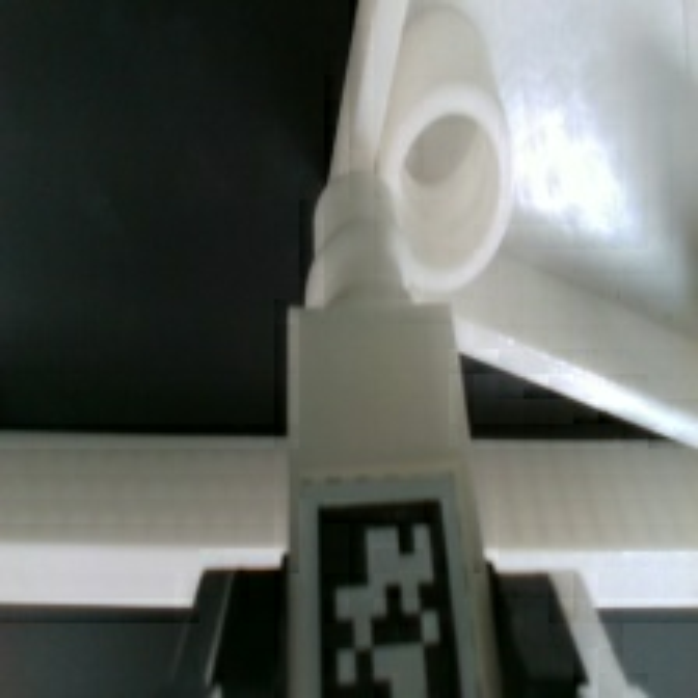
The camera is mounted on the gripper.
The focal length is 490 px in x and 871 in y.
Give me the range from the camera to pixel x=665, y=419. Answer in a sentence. Its depth is about 149 millimetres.
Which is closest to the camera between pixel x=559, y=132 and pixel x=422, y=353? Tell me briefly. Going with pixel x=422, y=353.
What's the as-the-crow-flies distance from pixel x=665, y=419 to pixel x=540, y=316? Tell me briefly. Around 41 millimetres, point to point.
